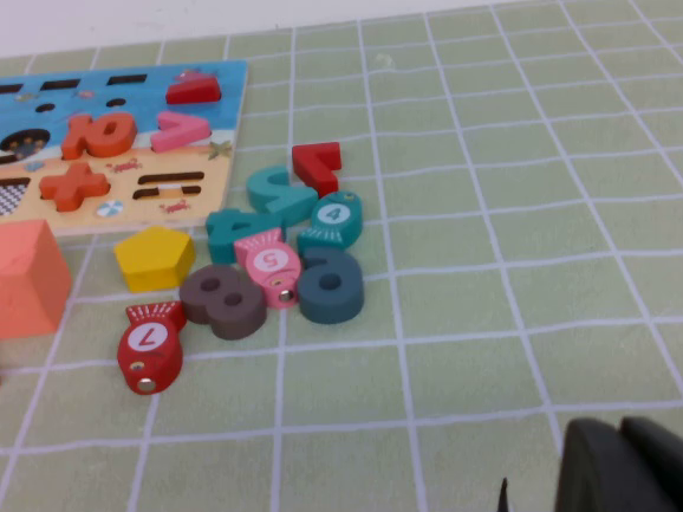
I'd like the distance from the camera to the board at (23, 110). -> 54.7 centimetres
Camera distance of pixel (502, 104)? -> 52.2 centimetres
Estimate depth: pixel (412, 183). -> 45.7 centimetres
How far into the scene is pixel (216, 312), counting from the camera? -> 35.5 centimetres
How much distance separates the camera from pixel (95, 213)? -> 44.5 centimetres
how far away is pixel (27, 419) from the camera in this shot -> 33.1 centimetres
If I drew a straight line from the board at (23, 110) to pixel (412, 183), how long would it be? -> 31.0 centimetres
Next, the distance between pixel (502, 104) and pixel (50, 435). -> 37.2 centimetres
